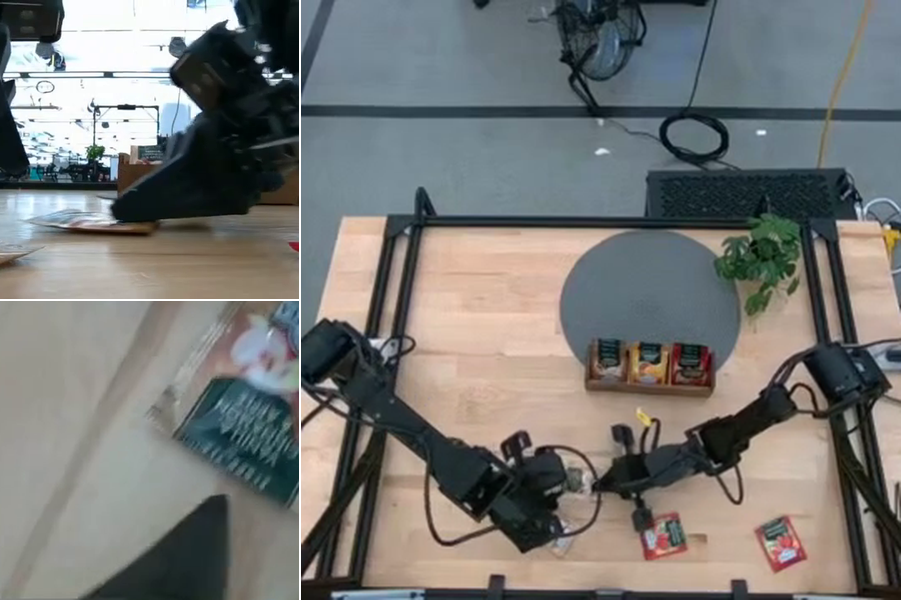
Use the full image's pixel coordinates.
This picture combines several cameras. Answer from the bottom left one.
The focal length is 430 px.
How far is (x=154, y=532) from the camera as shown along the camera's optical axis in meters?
0.141

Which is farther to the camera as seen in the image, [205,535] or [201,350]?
[201,350]

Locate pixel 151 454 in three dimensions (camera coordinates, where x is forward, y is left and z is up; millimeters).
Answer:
(145, -1, -1)

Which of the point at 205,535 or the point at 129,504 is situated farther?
the point at 129,504

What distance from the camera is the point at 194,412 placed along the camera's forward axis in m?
0.145

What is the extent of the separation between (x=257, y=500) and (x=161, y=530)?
0.033m

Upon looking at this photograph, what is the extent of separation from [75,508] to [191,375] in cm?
5.8

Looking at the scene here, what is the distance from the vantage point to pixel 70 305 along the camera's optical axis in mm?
158

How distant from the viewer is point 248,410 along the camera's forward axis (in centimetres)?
14.3

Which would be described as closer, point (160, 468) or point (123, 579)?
point (123, 579)

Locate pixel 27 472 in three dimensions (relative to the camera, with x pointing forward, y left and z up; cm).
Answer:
(15.0, 3.9, -0.7)

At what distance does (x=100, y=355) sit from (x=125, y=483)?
46 millimetres

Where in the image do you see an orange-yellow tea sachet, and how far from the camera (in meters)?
[279, 412], 0.141 meters

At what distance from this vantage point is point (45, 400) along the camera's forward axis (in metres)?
0.153

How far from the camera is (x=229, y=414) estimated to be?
0.470 ft

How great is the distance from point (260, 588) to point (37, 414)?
0.093m

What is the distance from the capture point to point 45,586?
0.471 feet

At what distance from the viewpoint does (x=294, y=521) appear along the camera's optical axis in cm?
13.5
